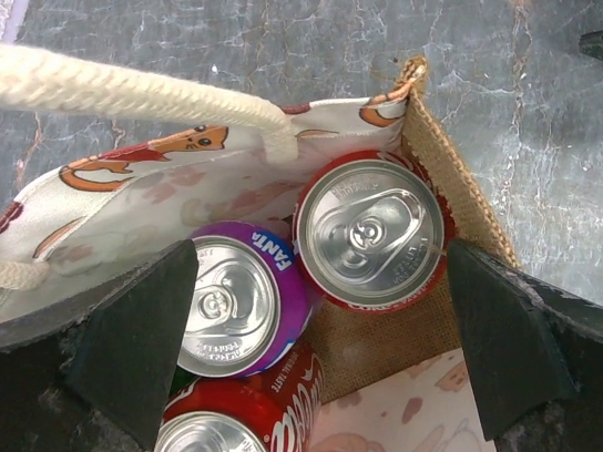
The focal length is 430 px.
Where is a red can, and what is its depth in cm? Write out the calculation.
Pixel: (371, 229)
Edge pixels: (310, 189), (433, 280)
Size in pixels = sqrt((433 - 310)^2 + (280 - 189)^2) = 153 px
Physical size ≈ 5.7 cm
Depth = focal length * physical size / size in pixels = 430 * 5.7 / 153 = 16.0 cm
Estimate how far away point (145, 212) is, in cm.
19.5
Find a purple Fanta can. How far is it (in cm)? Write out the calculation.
Pixel: (232, 305)
Edge pixels: (240, 375), (259, 227)
Size in pixels = sqrt((259 - 240)^2 + (375 - 227)^2) = 149 px
Physical size ≈ 5.8 cm
Depth = focal length * physical size / size in pixels = 430 * 5.8 / 149 = 16.7 cm
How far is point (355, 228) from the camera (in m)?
0.162
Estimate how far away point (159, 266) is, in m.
0.116
